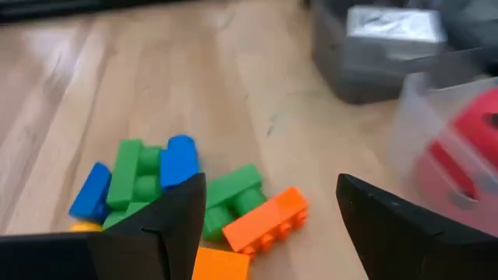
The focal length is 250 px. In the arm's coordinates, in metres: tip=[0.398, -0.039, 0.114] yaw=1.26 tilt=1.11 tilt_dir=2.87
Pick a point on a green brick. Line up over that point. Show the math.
Green brick: pixel (232, 194)
Where the gripper would land: (275, 263)
Error right in the image ≈ -0.030 m
Error up in the image ≈ 0.041 m
Image right, in the arm's axes = (cos(yaw), sin(yaw)) = (cos(1.26), sin(1.26)) = (0.306, 0.952)
Image up, in the arm's axes = (-sin(yaw), cos(yaw)) = (-0.952, 0.306)
Move = error right * image right + error up * image up = -0.030 * (0.306, 0.952) + 0.041 * (-0.952, 0.306) = (-0.048, -0.016) m
Target = tip + move = (0.398, -0.039) + (-0.048, -0.016) = (0.350, -0.055) m
Distance to move = sqrt((-0.048)^2 + (-0.016)^2) = 0.051 m
Lined up before the move (within 0.02 m)? 0.051 >= 0.02, so no
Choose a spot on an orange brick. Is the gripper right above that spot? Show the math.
Orange brick: pixel (265, 222)
Where the gripper would land: (275, 263)
Error right in the image ≈ -0.005 m
Error up in the image ≈ 0.019 m
Image right, in the arm's axes = (cos(yaw), sin(yaw)) = (cos(1.26), sin(1.26)) = (0.306, 0.952)
Image up, in the arm's axes = (-sin(yaw), cos(yaw)) = (-0.952, 0.306)
Move = error right * image right + error up * image up = -0.005 * (0.306, 0.952) + 0.019 * (-0.952, 0.306) = (-0.020, 0.001) m
Target = tip + move = (0.398, -0.039) + (-0.020, 0.001) = (0.378, -0.038) m
Distance to move = sqrt((-0.020)^2 + 0.001^2) = 0.02002 m
Lined up (within 0.02 m)? 0.02002 >= 0.02, so no
